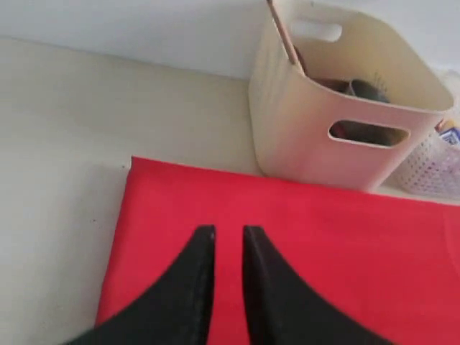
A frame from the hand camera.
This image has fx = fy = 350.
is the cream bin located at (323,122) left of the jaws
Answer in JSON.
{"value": false}

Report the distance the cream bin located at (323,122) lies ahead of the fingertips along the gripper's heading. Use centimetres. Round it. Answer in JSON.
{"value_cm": 22}

